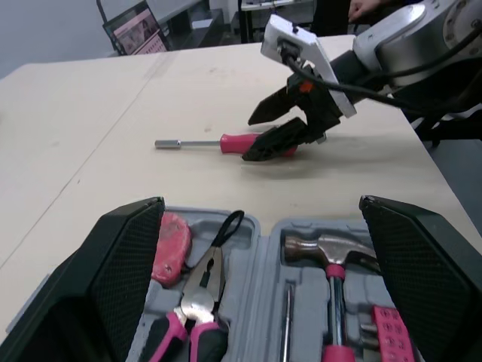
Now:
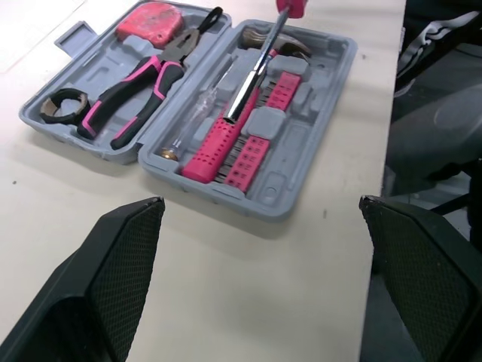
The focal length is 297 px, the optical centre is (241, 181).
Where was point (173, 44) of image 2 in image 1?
[194, 282]
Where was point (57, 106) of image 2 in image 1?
out of view
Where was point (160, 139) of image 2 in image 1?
out of view
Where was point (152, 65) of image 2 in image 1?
[175, 337]
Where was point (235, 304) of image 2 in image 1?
out of view
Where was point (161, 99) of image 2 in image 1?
out of view
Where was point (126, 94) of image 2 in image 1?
out of view
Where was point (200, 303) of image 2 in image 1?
out of view
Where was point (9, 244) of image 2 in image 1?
out of view
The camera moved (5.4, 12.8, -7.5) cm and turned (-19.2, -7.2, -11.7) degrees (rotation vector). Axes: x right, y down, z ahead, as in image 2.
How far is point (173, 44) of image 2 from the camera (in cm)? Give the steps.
Match in image 1: (194, 282)
Lens distortion: small
Corrected for the turn = (194, 282) rotated by (19.2, 7.2, 11.7) degrees = (225, 172)
Shift in y = 172 - 44 = 128 px
Pixels from centre = 172 - 181 = -9 px
Depth = (focal length * move down - pixels from centre * move ahead) / shift = (297 * 12.8 - (-9) * (-7.5)) / 128 = (3801.6 - 67.5) / 128 = 3734.1 / 128 = 29.2 cm
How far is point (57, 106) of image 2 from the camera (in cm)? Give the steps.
Match in image 1: out of view, so can't triangulate
Depth ≈ 26.6 cm
